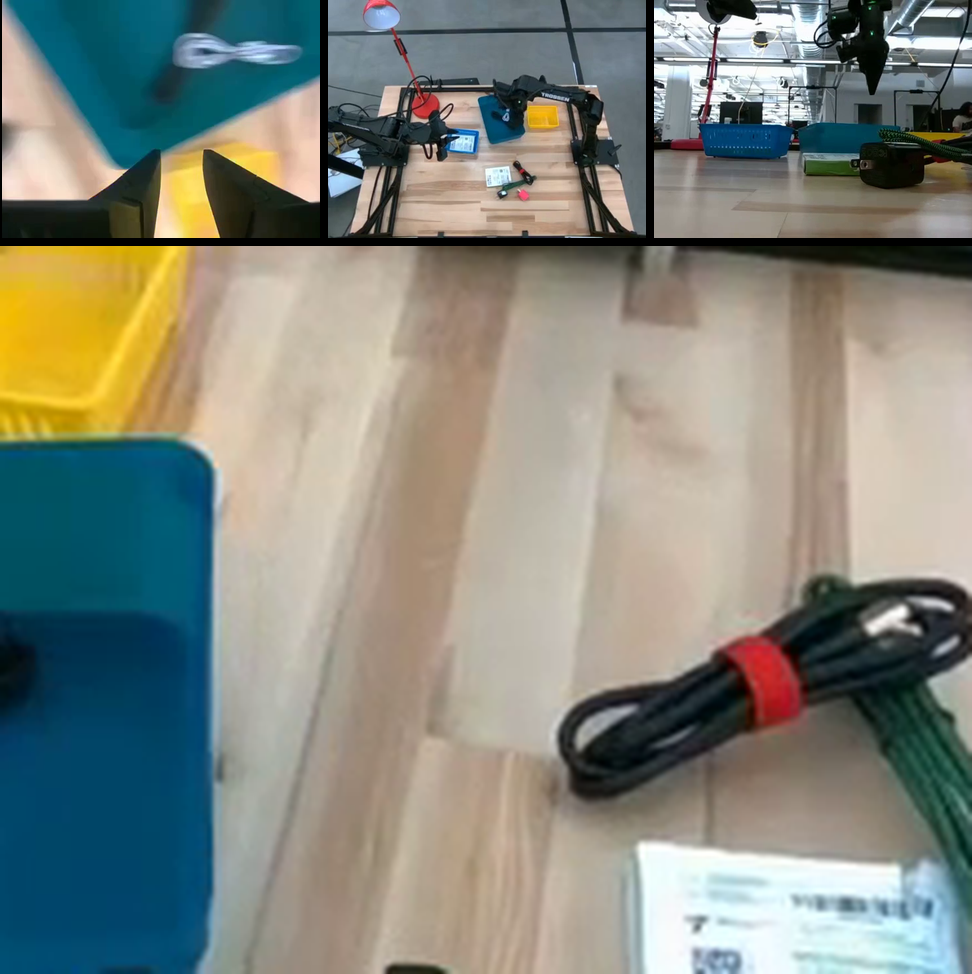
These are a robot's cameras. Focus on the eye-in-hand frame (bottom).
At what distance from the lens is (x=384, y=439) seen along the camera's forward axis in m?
0.57

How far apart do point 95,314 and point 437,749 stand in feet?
0.87

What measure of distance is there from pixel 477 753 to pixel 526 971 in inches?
3.15

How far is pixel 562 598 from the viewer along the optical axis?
0.52 meters

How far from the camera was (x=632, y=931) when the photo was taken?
0.42m

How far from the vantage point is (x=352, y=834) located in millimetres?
435

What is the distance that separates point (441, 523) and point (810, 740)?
14.8 cm

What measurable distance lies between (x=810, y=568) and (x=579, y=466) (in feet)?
0.30

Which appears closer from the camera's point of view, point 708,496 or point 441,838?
point 441,838

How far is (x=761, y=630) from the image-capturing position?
1.702 ft

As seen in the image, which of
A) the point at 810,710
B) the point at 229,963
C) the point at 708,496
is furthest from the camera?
the point at 708,496

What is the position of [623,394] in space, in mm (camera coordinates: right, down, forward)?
(49, -83, 606)

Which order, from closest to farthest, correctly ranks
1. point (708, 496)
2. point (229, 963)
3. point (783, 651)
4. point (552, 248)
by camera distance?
point (229, 963), point (783, 651), point (708, 496), point (552, 248)

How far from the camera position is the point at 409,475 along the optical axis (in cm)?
55.8

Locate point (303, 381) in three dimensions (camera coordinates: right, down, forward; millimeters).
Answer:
(-75, -92, 591)

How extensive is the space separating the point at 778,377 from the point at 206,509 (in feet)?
0.90

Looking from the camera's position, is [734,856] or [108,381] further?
[108,381]

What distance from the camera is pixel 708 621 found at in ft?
1.71

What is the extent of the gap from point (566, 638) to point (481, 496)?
0.08 m

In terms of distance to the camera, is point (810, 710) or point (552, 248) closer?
point (810, 710)

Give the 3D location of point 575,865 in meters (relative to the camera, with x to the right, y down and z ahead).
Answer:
(0.025, 0.076, 0.439)

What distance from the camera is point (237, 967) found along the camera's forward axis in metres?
0.40

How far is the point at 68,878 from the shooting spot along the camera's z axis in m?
0.41
